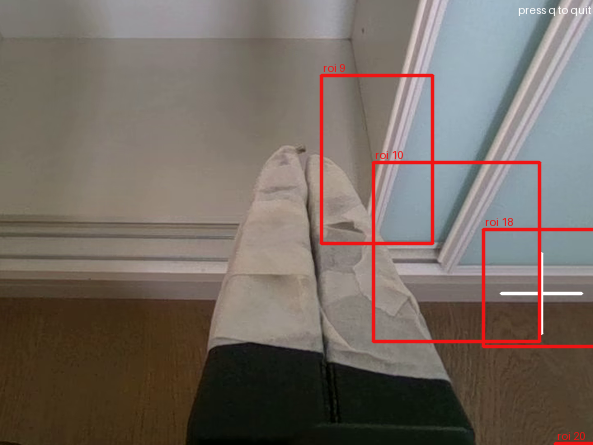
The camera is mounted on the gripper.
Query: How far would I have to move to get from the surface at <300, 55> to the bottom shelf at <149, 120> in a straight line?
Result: 34.5 cm or so.
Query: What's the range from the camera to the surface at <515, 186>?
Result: The surface at <515, 186> sits about 65.7 cm away.
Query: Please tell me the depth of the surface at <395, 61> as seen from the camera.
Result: Roughly 63.5 cm.
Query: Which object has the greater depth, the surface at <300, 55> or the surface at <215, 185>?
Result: The surface at <300, 55> is further.
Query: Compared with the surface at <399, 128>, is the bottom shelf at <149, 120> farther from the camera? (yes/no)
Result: Yes
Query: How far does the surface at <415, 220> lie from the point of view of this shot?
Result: Approximately 76.1 cm.
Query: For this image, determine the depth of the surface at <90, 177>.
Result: The surface at <90, 177> sits about 86.6 cm away.
